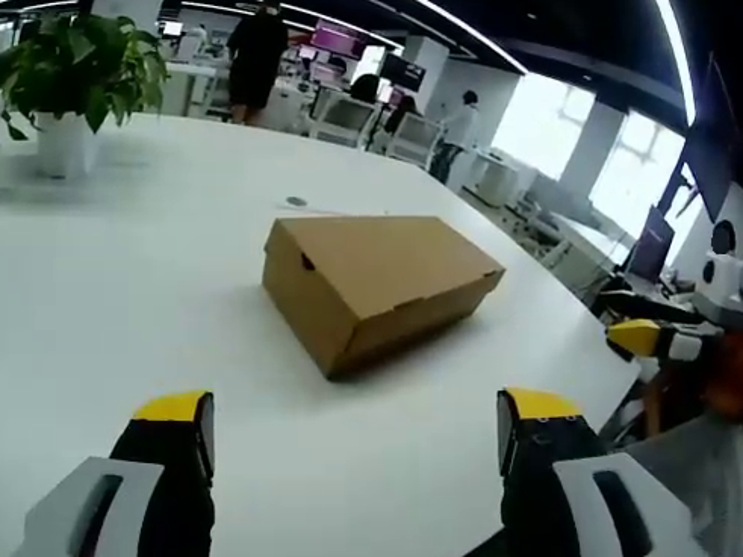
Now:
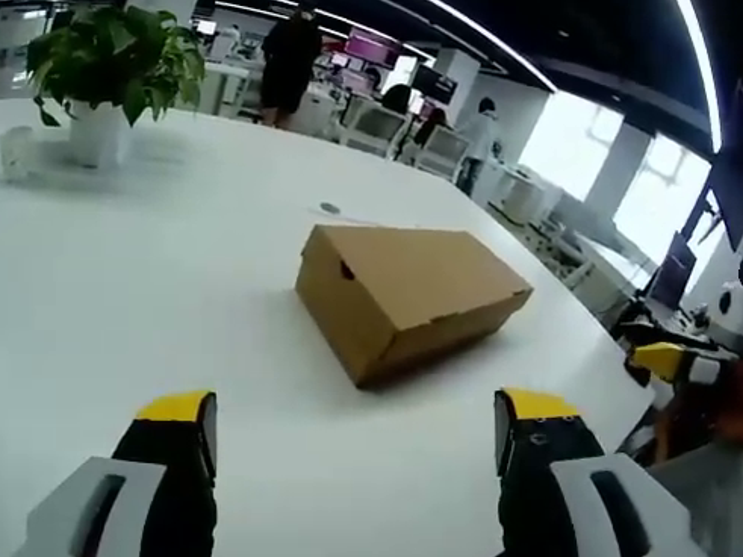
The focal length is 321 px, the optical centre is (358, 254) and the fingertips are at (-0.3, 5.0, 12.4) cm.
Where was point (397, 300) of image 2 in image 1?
[360, 289]
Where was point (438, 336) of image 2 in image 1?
[403, 323]
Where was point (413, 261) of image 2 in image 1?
[377, 248]
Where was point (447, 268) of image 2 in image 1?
[414, 254]
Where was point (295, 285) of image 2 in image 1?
[262, 280]
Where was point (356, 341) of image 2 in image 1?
[323, 333]
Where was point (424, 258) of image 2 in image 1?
[389, 244]
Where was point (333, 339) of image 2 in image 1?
[301, 333]
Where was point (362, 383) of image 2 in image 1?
[332, 375]
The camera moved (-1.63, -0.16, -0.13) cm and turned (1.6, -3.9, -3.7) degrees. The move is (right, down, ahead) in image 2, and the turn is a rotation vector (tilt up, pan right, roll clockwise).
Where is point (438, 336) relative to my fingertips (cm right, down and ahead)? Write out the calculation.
Match in image 1: (403, 323)
Lens distortion: too large to triangulate
Depth by eye ~ 30.4 cm
Right of the camera ~ 7.9 cm
Down from the camera ~ 8.1 cm
From the fingertips = (right, down, depth) - fingertips = (7.9, 8.1, 30.4) - (-0.3, 5.0, 12.4) = (8.2, 3.1, 18.0) cm
Is that point where the fingertips would close? no
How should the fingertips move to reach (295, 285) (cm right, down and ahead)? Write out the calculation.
Match in image 1: (262, 280)
Lens distortion: too large to triangulate
Depth by eye ~ 37.7 cm
Right of the camera = (x - centre x) * depth / focal length = (295 - 358) * 37.7 / 321 = -7.4 cm
Down from the camera = (y - centre y) * depth / focal length = (285 - 254) * 37.7 / 321 = 3.6 cm
From the fingertips = (right, down, depth) - fingertips = (-7.4, 3.6, 37.7) - (-0.3, 5.0, 12.4) = (-7.1, -1.4, 25.3) cm
Is that point where the fingertips would close? no
